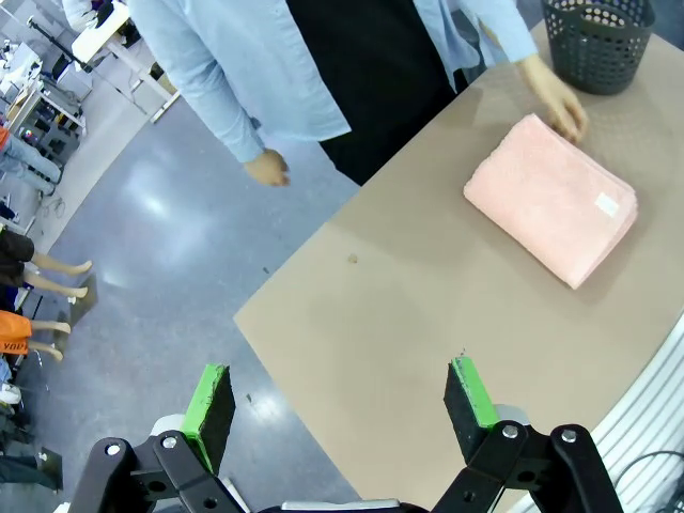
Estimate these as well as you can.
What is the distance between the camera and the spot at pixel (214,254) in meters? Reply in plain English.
From the viewpoint of this photo, the spot at pixel (214,254) is 1.98 meters away.

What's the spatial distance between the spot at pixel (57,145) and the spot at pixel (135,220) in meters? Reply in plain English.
The vector from the spot at pixel (57,145) to the spot at pixel (135,220) has a length of 1.91 meters.

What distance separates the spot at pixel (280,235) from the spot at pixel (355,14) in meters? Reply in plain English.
As the crow flies, the spot at pixel (280,235) to the spot at pixel (355,14) is 1.39 meters.

